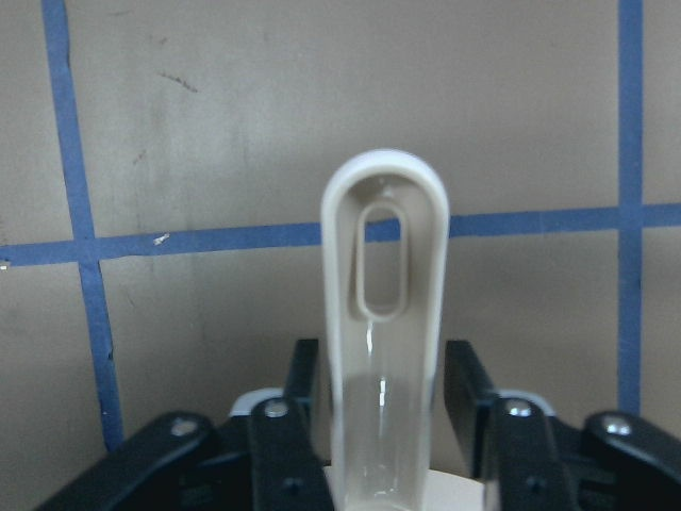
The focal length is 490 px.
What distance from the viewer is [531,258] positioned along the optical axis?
208mm

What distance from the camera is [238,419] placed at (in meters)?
0.109

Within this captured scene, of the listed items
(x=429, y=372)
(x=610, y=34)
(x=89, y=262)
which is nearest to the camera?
(x=429, y=372)

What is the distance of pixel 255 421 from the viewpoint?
0.100m

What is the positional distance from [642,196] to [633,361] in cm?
7.0

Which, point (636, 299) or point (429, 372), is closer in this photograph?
point (429, 372)

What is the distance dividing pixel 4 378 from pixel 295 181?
16.3cm

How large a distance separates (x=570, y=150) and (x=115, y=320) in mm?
211

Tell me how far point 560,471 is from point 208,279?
0.167m

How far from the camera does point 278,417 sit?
0.101 metres

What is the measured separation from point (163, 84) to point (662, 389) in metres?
0.250

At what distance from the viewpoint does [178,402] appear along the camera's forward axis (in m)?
0.222

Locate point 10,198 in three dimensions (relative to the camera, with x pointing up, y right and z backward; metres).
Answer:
(0.025, -0.150, -0.220)

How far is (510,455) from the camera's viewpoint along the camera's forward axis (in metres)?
0.088

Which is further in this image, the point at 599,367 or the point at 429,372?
the point at 599,367

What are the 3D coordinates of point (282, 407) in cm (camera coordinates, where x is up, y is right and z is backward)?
(-3.3, -1.3, -10.5)

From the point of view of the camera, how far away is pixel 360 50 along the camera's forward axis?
8.11 inches

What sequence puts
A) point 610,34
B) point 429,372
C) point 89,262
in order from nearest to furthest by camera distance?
1. point 429,372
2. point 610,34
3. point 89,262

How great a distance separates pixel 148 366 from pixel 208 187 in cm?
8.5

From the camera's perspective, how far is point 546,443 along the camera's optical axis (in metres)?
0.091

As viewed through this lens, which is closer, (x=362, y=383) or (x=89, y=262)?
(x=362, y=383)

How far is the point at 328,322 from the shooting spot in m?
0.134

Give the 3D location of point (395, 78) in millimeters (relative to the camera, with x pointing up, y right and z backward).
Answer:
(73, 21, -206)
